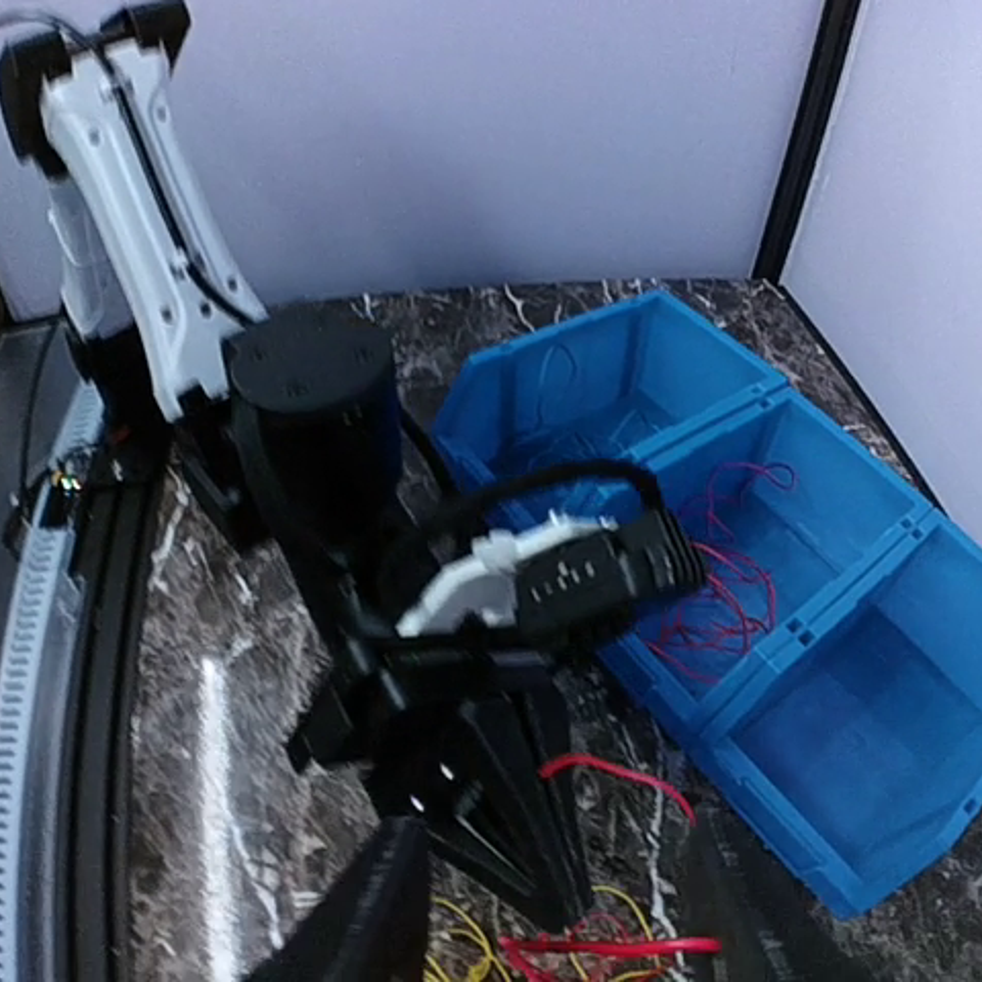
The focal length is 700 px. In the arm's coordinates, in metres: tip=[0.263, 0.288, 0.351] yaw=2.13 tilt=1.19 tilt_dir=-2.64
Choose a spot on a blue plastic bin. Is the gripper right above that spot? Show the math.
Blue plastic bin: at (872, 735)
Spot straight below the gripper: (481, 969)
Error right in the picture ≈ 0.275 m
Error up in the picture ≈ 0.151 m
Picture right, in the arm's axes = (cos(yaw), sin(yaw)) = (cos(2.13), sin(2.13)) = (-0.531, 0.848)
Picture up, in the arm's axes = (-sin(yaw), cos(yaw)) = (-0.848, -0.531)
Move = error right · picture right + error up · picture up = 0.275 · (-0.531, 0.848) + 0.151 · (-0.848, -0.531) = (-0.274, 0.153) m
New position = tip + move = (0.263, 0.288) + (-0.274, 0.153) = (-0.011, 0.441) m
Distance to move = √((-0.274)² + 0.153²) = 0.314 m
Lined up (within 0.02 m)? 0.314 ≥ 0.02, so no
